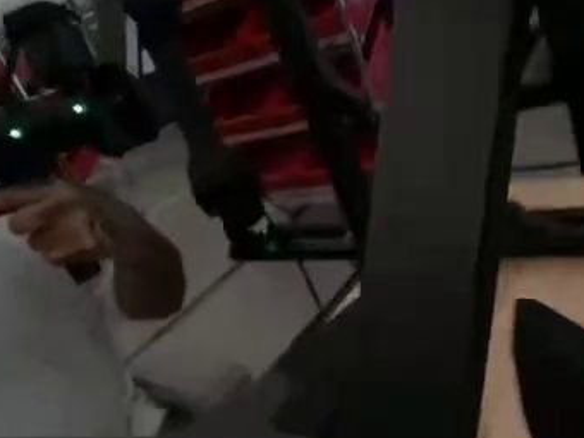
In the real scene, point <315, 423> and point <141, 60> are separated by 0.632 m, point to point.
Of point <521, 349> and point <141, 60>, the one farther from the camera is point <141, 60>.
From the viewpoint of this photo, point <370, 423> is 0.088 m away.
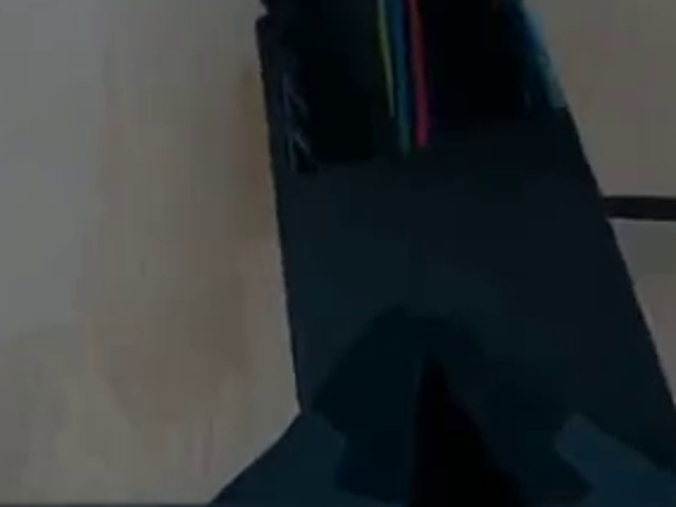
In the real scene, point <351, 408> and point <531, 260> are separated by 0.060 m, point to point.
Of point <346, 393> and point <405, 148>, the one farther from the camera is point <405, 148>.
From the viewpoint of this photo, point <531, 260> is 0.126 m away.
